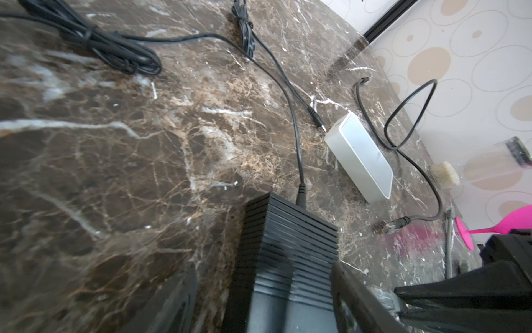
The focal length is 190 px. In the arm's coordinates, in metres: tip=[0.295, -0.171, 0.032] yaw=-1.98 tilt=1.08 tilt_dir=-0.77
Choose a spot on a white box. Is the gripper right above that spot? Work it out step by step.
White box: at (352, 144)
Where the gripper would land: (260, 274)
Error right in the picture ≈ 0.129 m
Error up in the picture ≈ 0.125 m
Picture right, in the arm's axes = (cos(yaw), sin(yaw)) = (cos(-1.98), sin(-1.98)) = (-0.398, -0.917)
Picture up, in the arm's axes = (-sin(yaw), cos(yaw)) = (0.917, -0.398)
Move = error right × picture right + error up × picture up = 0.129 × (-0.398, -0.917) + 0.125 × (0.917, -0.398) = (0.063, -0.168) m
New position = tip + move = (0.295, -0.171) + (0.063, -0.168) = (0.358, -0.339) m
Length of the move = √(0.063² + (-0.168)²) = 0.179 m
Lined up (within 0.02 m)? 0.179 ≥ 0.02, so no
